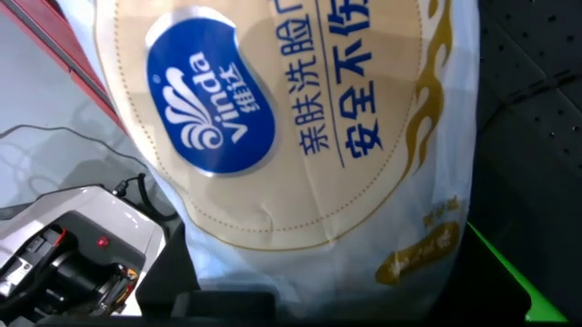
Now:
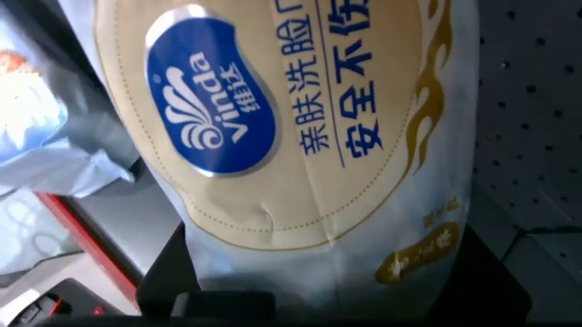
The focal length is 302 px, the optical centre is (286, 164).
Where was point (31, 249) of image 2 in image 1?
[28, 190]
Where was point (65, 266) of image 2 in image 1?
[68, 199]
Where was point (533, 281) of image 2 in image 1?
[512, 142]
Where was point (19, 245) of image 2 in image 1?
[16, 187]
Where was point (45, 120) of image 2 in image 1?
out of view
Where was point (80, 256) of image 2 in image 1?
[83, 190]
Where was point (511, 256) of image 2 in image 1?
[495, 122]
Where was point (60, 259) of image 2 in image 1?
[62, 193]
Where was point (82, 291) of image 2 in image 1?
[86, 223]
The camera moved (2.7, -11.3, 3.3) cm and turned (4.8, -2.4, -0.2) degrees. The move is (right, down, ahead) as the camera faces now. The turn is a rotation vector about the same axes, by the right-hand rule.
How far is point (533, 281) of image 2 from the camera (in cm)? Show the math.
Same point in image 1: (512, 142)
Lens distortion: small
With the camera's turn undone = (512, 142) rotated by (-4.8, 2.4, 0.2) degrees = (532, 168)
Disparity in y = 168 - 281 = -113 px
Pixels from centre = 168 - 164 = 4 px
Depth = (focal length * move down - pixels from centre * move ahead) / disparity = (302 * (-11.3) - 4 * 3.3) / (-113) = (-3412.6 - 13.2) / (-113) = -3425.8 / (-113) = 30.3 cm
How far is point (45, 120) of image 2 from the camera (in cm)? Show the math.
Same point in image 1: out of view, so can't triangulate
Depth ≈ 16.6 cm
